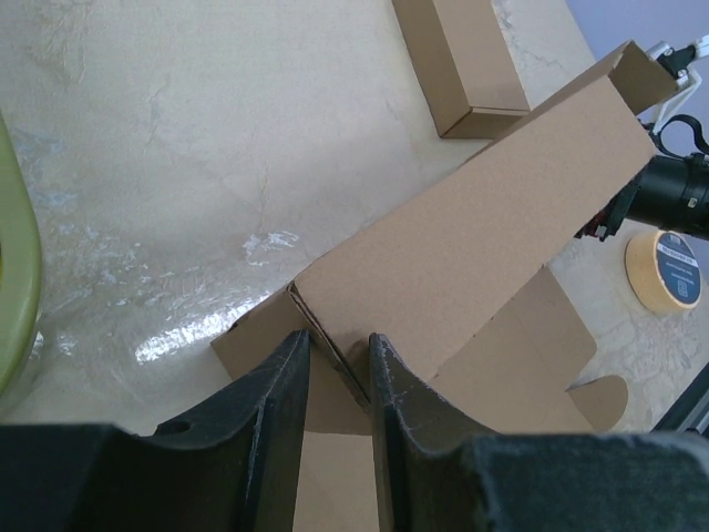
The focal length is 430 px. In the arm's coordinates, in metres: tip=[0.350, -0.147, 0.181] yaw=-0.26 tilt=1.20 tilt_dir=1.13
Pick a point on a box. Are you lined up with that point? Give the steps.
Box: at (461, 60)
Where the gripper would land if lowered straight down: (337, 340)
Error right in the image ~ 0.182 m
Error up in the image ~ 0.307 m
Image right, in the arm's axes = (cos(yaw), sin(yaw)) = (cos(-0.26), sin(-0.26)) = (0.966, -0.257)
Image up, in the arm's axes = (-sin(yaw), cos(yaw)) = (0.257, 0.966)
Move = error right * image right + error up * image up = 0.182 * (0.966, -0.257) + 0.307 * (0.257, 0.966) = (0.255, 0.250) m
Goal = tip + move = (0.350, -0.147) + (0.255, 0.250) = (0.605, 0.103) m
Length of the move = sqrt(0.255**2 + 0.250**2) = 0.357 m
Lined up (within 0.02 m)? 0.357 >= 0.02, so no
